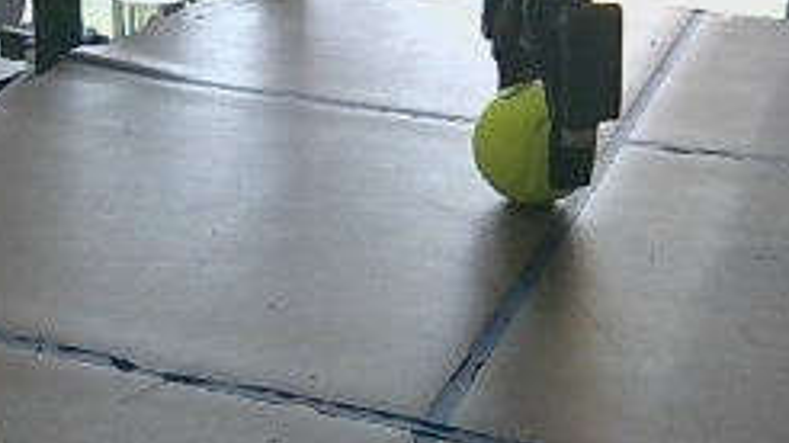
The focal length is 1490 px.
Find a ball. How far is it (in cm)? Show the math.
Pixel: (514, 133)
Edges: (503, 90), (523, 203)
Span in the image = √((523 − 503)² + (203 − 90)²) = 115 px
Real span ≈ 6.3 cm
Distance from the camera = focal length × real span / span in the image = 1490 × 6.3 / 115 = 81.6 cm
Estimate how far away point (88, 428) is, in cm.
58.3
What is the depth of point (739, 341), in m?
0.67
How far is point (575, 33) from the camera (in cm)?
75.0
